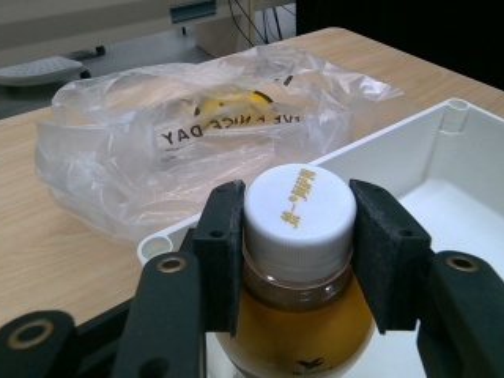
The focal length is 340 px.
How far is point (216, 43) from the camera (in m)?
1.91
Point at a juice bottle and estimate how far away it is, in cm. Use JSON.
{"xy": [306, 326], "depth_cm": 8.9}
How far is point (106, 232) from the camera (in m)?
0.21
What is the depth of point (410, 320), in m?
0.08
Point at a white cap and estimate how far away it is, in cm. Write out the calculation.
Location: (300, 199)
Edge pixels: (246, 223), (352, 223)
Apparent span = 352 - 246 = 106 px
Real span ~ 2.6 cm
Distance from the camera = focal length * real span / apparent span = 340 * 2.6 / 106 = 8.3 cm
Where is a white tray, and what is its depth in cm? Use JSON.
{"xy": [493, 186], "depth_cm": 30.0}
